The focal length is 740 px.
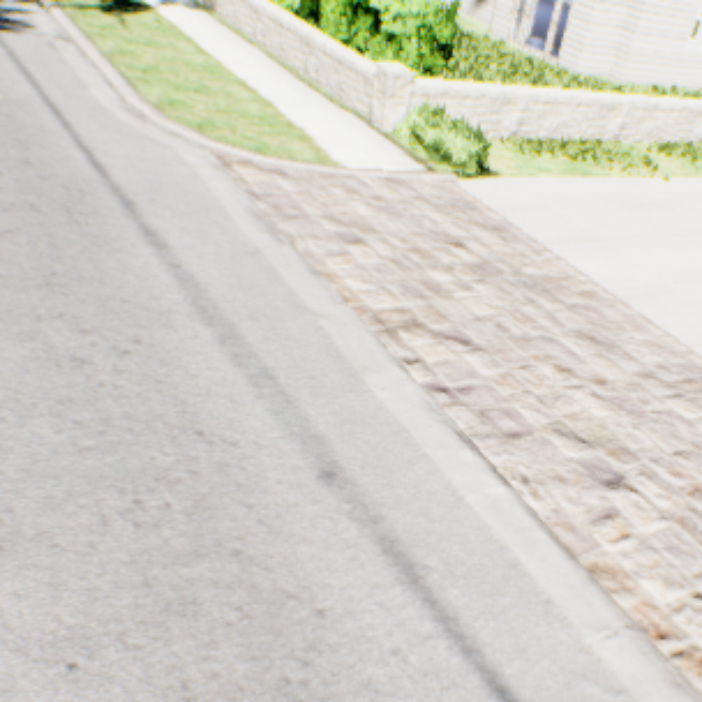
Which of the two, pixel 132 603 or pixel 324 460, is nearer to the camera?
pixel 132 603

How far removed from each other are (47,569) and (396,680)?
1.96m

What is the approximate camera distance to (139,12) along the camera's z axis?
16.5 metres

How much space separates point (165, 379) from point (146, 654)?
244 centimetres

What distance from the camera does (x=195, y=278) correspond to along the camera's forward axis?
7.19 metres

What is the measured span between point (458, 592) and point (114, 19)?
14.5 metres

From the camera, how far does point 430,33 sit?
40.7 ft

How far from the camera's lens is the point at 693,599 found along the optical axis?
4247 mm

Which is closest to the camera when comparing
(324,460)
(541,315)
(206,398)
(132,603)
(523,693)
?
(523,693)

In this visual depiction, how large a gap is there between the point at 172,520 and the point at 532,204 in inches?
299

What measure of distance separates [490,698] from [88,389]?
3.53 metres

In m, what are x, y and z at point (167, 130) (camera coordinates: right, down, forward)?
(-2.33, -2.82, 10.73)

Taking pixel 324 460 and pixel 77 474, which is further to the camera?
pixel 324 460

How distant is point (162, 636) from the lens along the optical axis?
3.79 meters

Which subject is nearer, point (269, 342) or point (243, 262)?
point (269, 342)

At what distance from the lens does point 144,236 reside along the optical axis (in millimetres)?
7813

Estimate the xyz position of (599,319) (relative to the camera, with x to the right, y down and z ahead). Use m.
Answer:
(2.62, -0.31, 7.54)

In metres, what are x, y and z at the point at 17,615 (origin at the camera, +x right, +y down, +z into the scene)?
(-1.64, 1.35, 3.85)

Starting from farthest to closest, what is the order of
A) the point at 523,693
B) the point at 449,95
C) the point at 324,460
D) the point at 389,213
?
the point at 449,95 → the point at 389,213 → the point at 324,460 → the point at 523,693

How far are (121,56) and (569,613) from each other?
1211 cm

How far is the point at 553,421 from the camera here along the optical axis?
574 centimetres

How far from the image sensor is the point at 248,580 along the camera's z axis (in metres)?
4.14

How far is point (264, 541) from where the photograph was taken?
441cm
